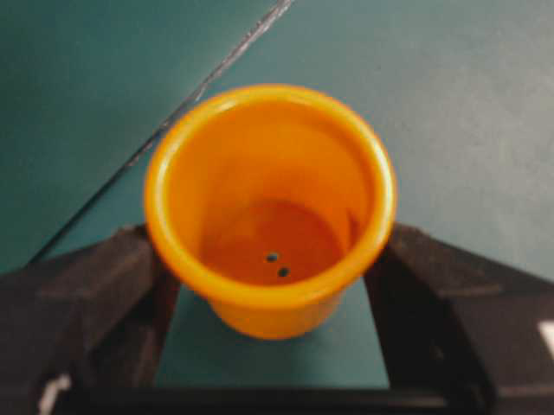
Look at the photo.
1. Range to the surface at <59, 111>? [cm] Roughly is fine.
The surface at <59, 111> sits about 20 centimetres away.
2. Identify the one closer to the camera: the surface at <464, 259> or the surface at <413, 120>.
The surface at <464, 259>, I think.
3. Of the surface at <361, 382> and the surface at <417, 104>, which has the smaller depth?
It's the surface at <361, 382>.
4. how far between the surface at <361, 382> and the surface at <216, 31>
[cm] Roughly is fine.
It comes to 14 centimetres.
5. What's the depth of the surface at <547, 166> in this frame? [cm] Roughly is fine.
I'd say 19 centimetres.
